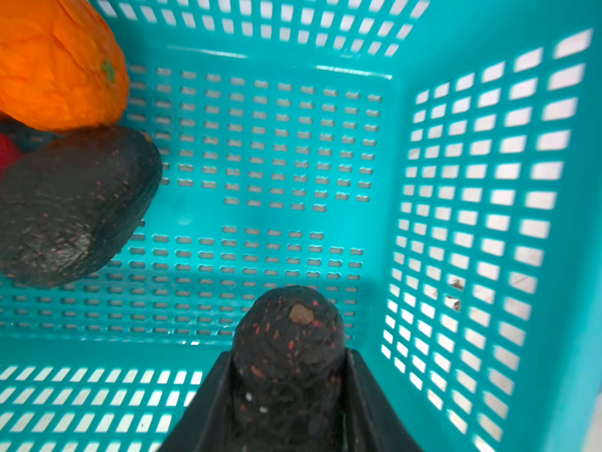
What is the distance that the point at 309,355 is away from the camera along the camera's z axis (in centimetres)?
8.0

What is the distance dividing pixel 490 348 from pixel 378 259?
80 mm

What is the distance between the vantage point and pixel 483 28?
0.391ft

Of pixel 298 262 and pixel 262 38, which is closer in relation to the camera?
pixel 262 38

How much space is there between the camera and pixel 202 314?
0.593ft

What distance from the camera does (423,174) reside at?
156 mm

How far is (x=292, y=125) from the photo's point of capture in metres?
0.169

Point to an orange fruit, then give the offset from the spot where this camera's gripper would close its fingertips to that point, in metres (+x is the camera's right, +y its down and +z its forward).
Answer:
(44, 66), offset (-0.106, -0.114, 0.009)

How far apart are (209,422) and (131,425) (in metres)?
0.115

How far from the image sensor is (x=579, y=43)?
91 millimetres

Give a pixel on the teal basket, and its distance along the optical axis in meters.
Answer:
(482, 195), 0.122 meters

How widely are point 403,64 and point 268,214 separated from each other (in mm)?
124

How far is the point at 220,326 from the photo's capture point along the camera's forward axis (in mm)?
184

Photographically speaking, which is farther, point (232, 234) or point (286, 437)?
point (232, 234)

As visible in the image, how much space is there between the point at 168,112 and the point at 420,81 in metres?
0.158

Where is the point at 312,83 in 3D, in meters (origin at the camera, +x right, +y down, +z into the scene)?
(0.007, -0.088, 0.166)

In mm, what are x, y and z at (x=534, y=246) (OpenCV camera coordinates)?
(91, 7, 103)

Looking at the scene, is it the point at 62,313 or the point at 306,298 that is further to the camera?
the point at 62,313

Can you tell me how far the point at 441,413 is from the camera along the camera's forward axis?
0.460 ft
